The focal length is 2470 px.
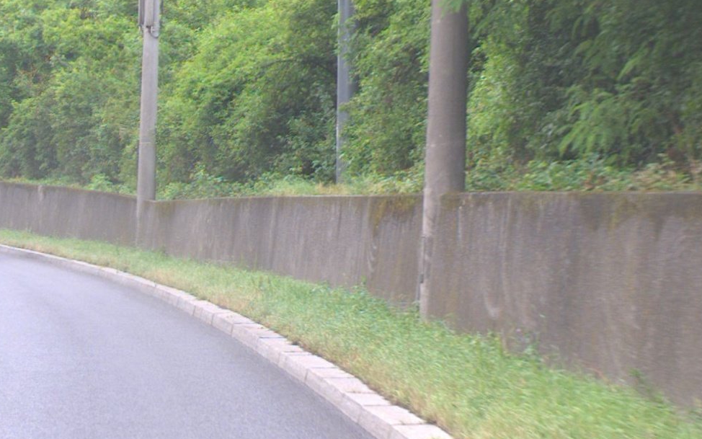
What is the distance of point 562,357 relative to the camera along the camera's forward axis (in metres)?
17.7

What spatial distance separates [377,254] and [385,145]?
8959 millimetres

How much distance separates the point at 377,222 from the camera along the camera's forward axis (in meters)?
28.0

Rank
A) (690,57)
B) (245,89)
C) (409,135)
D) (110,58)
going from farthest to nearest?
(110,58) → (245,89) → (409,135) → (690,57)

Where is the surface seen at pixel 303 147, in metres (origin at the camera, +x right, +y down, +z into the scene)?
(-0.83, -1.25, 43.33)

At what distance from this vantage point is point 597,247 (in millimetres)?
16991

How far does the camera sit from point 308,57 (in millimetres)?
42379

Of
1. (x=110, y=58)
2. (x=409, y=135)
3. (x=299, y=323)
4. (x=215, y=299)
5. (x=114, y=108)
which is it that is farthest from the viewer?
(x=110, y=58)

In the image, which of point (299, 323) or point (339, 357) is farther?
point (299, 323)

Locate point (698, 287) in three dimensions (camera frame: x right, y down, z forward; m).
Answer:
(1.97, 0.39, 14.13)

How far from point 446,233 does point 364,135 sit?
13752 mm

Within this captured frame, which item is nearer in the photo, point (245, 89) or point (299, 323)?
point (299, 323)

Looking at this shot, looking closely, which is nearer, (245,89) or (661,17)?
(661,17)

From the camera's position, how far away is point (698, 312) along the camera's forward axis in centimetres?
1408

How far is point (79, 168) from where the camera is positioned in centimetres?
7498

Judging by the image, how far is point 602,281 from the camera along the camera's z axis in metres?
16.7

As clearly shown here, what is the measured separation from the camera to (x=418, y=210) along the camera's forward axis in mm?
25179

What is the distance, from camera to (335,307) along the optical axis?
24.9 m

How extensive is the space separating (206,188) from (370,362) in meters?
30.1

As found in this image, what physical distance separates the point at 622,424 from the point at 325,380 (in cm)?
665

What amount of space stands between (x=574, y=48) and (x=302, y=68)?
17.3 metres

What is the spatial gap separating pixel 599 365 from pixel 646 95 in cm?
818

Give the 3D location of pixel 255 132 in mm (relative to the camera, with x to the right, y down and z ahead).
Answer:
(-1700, -1528, 43951)
